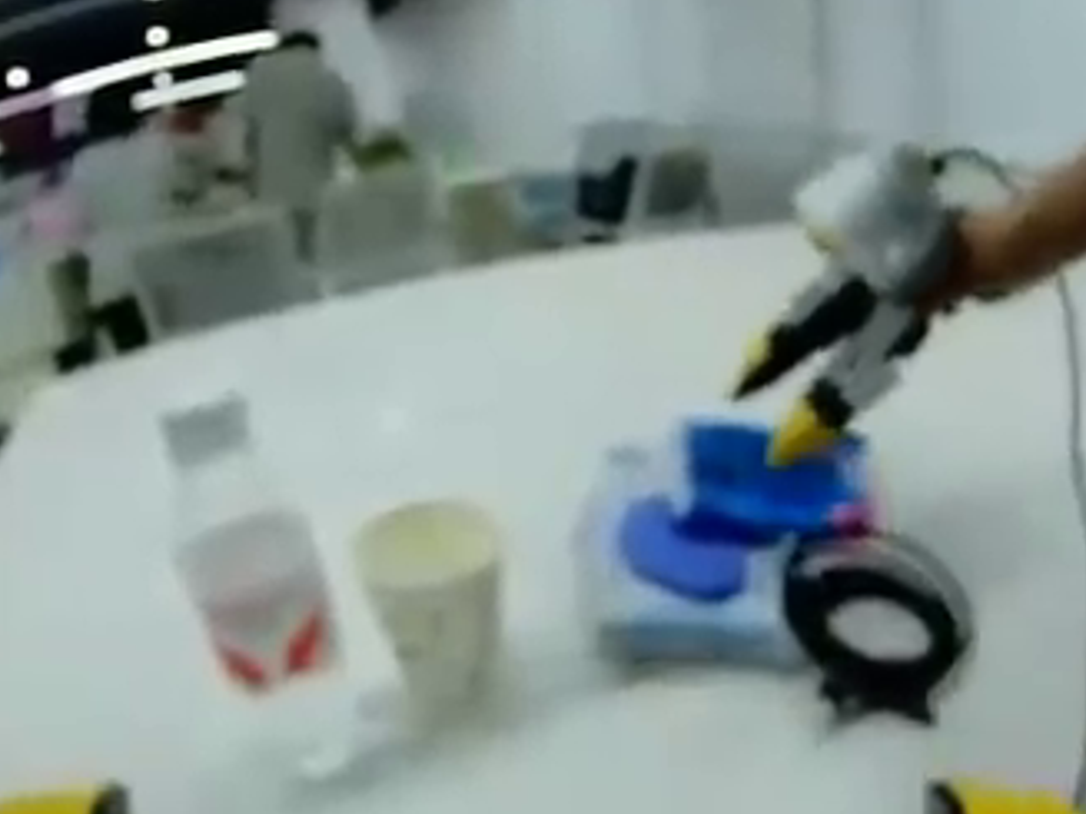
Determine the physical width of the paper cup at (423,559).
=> Approx. 5.5 cm
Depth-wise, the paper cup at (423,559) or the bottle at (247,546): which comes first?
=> The bottle
